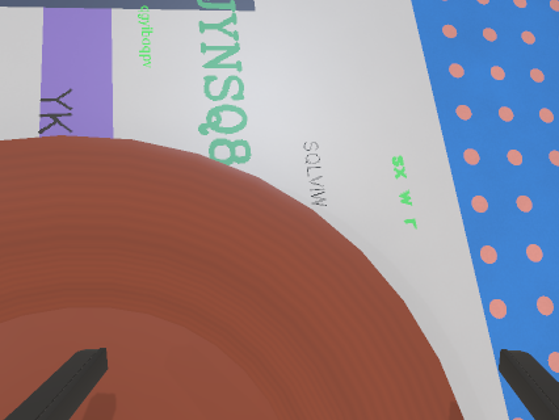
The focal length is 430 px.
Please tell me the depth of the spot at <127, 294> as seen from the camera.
Somewhere near 12.1 cm.

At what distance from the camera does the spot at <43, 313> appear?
11.9 cm or so.

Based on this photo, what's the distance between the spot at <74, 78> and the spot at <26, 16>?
Roughly 2.7 cm.

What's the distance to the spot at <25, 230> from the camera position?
About 11.7 cm from the camera.

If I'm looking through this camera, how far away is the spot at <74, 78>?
It's about 14.0 cm away.

